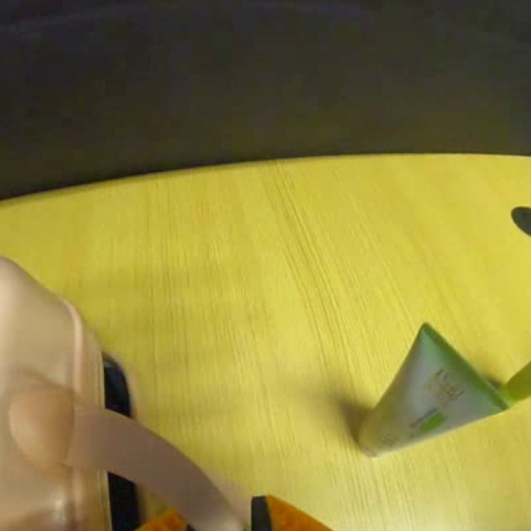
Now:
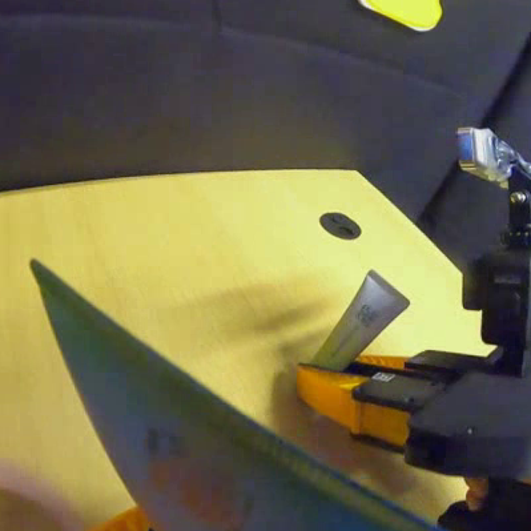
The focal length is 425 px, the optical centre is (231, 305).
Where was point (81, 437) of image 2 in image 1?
[284, 426]
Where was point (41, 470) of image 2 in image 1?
[241, 457]
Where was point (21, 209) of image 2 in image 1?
[213, 187]
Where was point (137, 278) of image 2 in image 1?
[340, 266]
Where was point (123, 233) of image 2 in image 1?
[323, 217]
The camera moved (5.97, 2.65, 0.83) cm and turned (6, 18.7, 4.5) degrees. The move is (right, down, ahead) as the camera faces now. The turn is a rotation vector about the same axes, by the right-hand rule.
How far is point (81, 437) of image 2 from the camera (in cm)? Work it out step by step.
Same point in image 1: (284, 426)
Lens distortion: too large to triangulate
Estimated depth ≈ 28.5 cm
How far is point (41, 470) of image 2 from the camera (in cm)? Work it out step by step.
Same point in image 1: (241, 457)
Lens distortion: too large to triangulate
Estimated depth ≈ 25.9 cm
